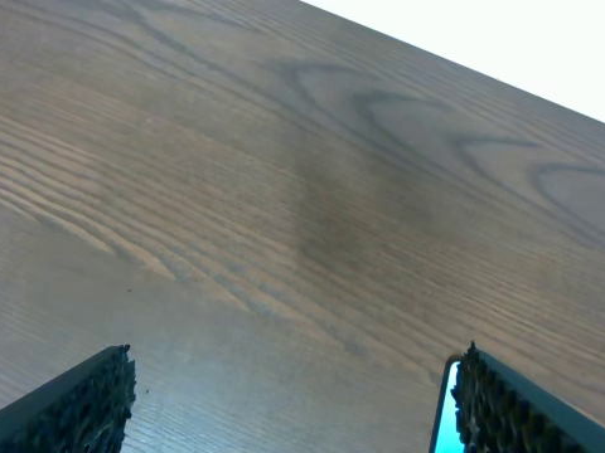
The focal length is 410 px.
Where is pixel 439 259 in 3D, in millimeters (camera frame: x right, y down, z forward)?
(134, 33, 404)

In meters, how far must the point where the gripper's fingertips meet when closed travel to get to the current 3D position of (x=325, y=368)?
0.281

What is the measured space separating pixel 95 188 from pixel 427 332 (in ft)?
1.121

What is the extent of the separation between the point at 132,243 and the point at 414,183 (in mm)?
284

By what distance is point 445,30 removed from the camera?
45.5 cm

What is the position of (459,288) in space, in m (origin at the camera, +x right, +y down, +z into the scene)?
(0.152, 0.060, 0.396)

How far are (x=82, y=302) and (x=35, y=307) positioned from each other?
0.126 ft

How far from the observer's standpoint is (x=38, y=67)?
42.0cm

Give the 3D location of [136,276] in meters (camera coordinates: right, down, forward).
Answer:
(-0.149, 0.045, 0.366)

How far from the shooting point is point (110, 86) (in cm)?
42.3

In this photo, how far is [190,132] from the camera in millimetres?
417

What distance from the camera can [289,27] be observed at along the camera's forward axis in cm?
47.5

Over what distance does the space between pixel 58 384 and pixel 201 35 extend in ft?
1.510

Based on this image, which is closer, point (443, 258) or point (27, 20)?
point (443, 258)

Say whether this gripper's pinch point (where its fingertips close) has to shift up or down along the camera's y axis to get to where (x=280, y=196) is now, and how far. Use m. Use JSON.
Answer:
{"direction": "up", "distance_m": 0.063}

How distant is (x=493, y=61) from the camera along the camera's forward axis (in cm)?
46.7

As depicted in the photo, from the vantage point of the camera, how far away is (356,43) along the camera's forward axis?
0.478 metres

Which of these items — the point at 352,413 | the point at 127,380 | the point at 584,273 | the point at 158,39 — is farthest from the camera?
the point at 158,39

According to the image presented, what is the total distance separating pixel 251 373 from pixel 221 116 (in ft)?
0.841

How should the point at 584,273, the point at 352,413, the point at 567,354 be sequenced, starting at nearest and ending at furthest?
the point at 352,413, the point at 567,354, the point at 584,273

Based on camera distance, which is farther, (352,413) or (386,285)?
(386,285)

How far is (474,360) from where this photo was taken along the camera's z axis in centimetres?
8.9

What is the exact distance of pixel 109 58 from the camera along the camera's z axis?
43.3 cm

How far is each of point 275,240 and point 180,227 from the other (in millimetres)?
90

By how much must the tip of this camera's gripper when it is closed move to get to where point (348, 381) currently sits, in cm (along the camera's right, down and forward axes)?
(4.2, 10.2, 26.3)

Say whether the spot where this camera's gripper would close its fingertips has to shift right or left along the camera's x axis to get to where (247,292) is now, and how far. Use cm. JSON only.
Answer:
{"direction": "left", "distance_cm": 4.8}

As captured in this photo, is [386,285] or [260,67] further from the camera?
[260,67]
